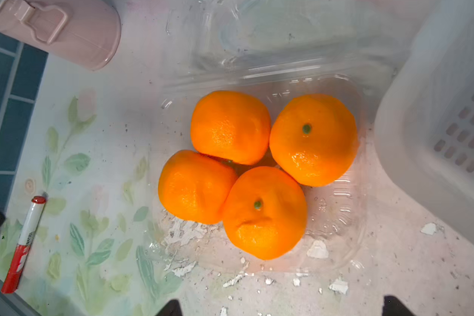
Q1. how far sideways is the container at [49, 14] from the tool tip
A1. Left by 25 cm

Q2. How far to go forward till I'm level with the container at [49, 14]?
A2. 25 cm

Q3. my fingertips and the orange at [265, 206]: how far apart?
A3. 12 cm

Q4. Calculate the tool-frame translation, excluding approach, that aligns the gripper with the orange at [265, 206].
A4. Left by 1 cm and down by 4 cm

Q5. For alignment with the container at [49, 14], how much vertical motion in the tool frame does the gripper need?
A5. Up by 10 cm

